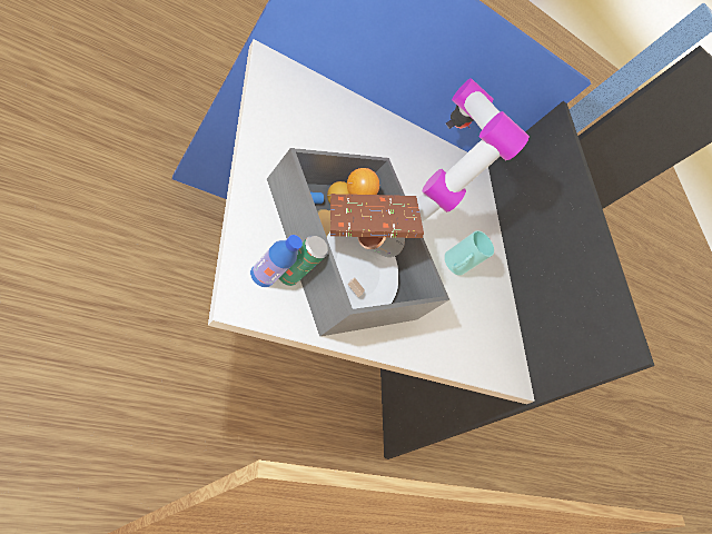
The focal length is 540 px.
Which object has the greater depth, the mug at x=468, y=253 or the bottle at x=276, y=261?

The mug

Which object has the greater depth, the spot at x=393, y=188 or the can at x=305, y=259?

The spot at x=393, y=188

Which object has the greater depth, the book at x=375, y=216 or the spot at x=345, y=36?

The spot at x=345, y=36

Which object has the greater depth, the spot at x=426, y=167 or the spot at x=293, y=217?

The spot at x=426, y=167

I want to know how far the spot at x=358, y=256 is from the camera. (in m)

1.28 meters

